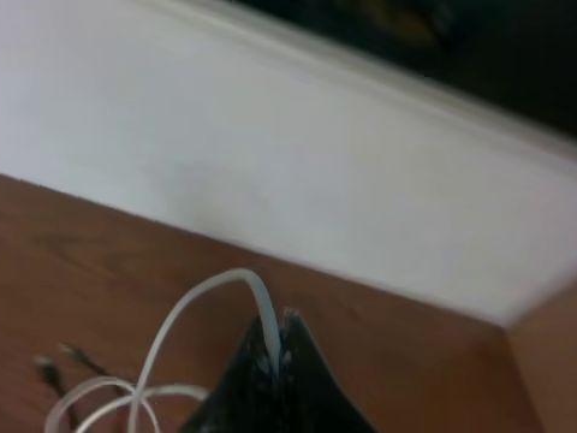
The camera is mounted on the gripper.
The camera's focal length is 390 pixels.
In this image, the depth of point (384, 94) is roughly 508 mm.
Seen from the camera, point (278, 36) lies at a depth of 464 mm.
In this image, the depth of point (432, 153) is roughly 565 mm.
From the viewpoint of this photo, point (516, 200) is 626 mm away.
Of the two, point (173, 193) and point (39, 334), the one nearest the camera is point (39, 334).
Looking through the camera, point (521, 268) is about 741 mm away.
